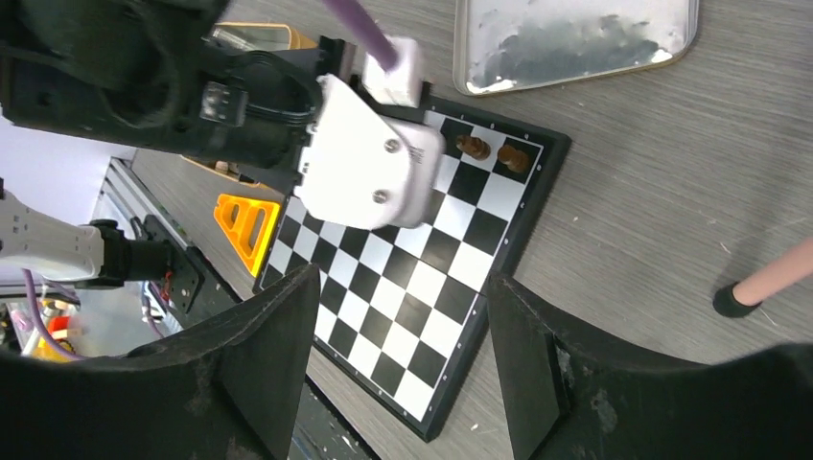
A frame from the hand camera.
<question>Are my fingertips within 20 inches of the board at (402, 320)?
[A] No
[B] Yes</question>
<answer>B</answer>
